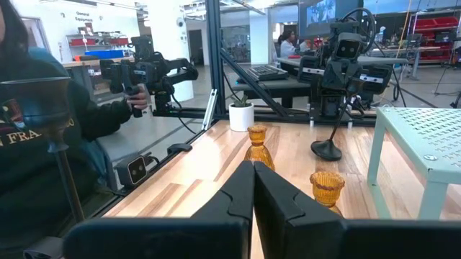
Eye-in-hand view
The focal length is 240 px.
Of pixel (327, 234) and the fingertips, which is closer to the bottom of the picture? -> pixel (327, 234)
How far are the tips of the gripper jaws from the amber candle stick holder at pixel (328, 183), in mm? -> 196 millimetres
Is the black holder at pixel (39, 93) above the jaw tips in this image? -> yep
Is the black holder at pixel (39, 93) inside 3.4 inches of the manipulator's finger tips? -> nope
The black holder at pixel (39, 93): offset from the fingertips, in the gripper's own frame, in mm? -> 123 millimetres left, 28 millimetres up, 40 millimetres forward
